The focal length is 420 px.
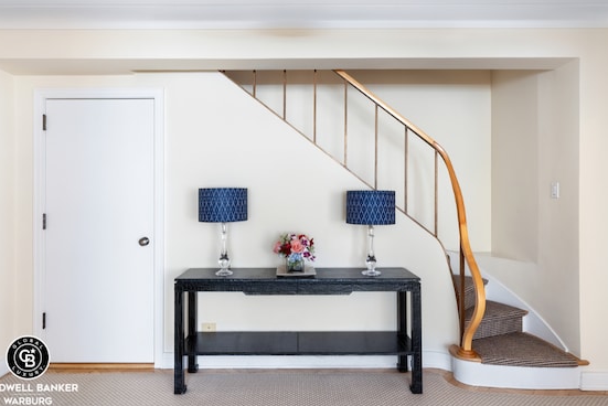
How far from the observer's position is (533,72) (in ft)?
11.0

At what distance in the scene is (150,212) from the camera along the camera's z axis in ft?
10.2

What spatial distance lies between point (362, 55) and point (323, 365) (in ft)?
7.31

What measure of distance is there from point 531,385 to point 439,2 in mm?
2543

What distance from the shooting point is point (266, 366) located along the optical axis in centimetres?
317

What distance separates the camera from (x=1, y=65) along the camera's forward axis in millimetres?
2882

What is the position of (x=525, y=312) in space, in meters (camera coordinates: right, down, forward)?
(1.74, 0.86, 3.38)

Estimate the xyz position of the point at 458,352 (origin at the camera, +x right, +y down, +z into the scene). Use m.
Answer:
(1.07, 1.03, 2.98)

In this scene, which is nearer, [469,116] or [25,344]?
[25,344]

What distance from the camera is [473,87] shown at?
12.8 ft

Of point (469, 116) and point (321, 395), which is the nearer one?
point (321, 395)

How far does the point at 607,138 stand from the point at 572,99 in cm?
34

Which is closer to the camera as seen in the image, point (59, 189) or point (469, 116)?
point (59, 189)

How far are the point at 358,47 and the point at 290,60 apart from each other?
0.46 metres

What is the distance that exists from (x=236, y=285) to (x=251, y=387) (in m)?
0.73

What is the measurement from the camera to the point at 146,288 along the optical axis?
10.3 ft

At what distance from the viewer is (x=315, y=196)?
313cm

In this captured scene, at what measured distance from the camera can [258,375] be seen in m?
3.06

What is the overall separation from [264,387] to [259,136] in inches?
69.1

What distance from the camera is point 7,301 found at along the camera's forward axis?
9.98 feet

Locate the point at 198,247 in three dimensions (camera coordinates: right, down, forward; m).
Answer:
(-0.79, 0.33, 3.13)
